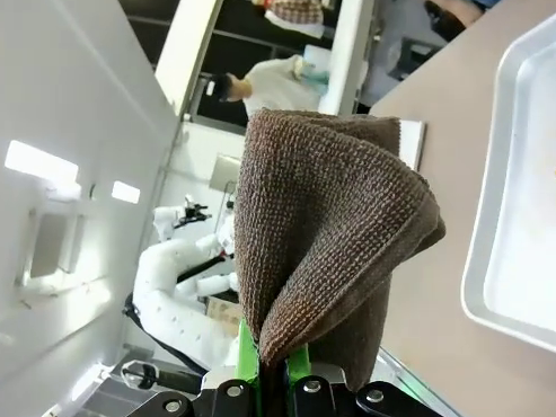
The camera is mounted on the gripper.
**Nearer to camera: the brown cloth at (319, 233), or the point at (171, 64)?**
brown cloth at (319, 233)

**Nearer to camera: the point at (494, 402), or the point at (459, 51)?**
point at (494, 402)

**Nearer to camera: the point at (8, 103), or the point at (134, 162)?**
point at (8, 103)

